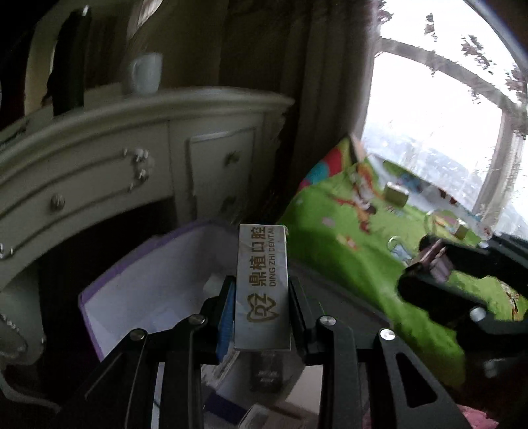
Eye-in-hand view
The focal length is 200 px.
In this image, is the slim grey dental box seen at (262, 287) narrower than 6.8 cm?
Yes.
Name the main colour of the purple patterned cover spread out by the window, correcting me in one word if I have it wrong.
Green
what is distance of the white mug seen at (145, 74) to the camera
25.2 cm.
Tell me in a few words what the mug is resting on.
Top of the dresser
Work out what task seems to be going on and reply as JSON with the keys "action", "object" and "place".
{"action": "putting in or taking out", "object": "slim box with Chinese writing", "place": "open drawer"}
